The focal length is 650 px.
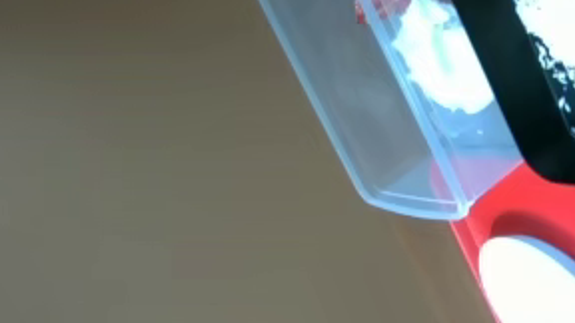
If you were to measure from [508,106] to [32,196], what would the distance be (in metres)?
0.552

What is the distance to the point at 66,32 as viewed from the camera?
0.775 meters

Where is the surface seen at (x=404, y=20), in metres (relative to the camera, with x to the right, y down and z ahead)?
(0.095, -0.115, 0.520)

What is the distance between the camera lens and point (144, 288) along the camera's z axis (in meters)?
0.804

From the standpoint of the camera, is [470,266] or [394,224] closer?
[470,266]

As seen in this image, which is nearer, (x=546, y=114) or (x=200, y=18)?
(x=546, y=114)

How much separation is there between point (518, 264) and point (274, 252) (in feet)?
1.117

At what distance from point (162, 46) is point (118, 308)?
1.067 ft

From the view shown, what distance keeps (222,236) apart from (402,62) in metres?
0.386

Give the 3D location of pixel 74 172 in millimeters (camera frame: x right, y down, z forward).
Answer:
(-254, 12, 779)

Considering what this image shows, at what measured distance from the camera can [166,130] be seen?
2.665 ft

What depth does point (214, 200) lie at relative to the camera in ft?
2.724

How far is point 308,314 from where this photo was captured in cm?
87.0

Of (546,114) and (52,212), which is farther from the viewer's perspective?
(52,212)

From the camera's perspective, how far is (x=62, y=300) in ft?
2.546

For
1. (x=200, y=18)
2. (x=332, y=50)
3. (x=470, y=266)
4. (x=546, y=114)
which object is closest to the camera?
(x=546, y=114)

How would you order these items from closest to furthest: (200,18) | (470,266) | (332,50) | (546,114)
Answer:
(546,114) → (332,50) → (470,266) → (200,18)

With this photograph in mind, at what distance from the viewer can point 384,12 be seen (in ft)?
1.778

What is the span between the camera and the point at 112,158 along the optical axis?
79.2 cm

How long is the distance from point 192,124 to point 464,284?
1.270 ft

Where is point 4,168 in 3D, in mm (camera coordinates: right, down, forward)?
(-328, 7, 756)

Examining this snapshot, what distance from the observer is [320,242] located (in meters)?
0.875

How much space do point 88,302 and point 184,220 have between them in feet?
0.485
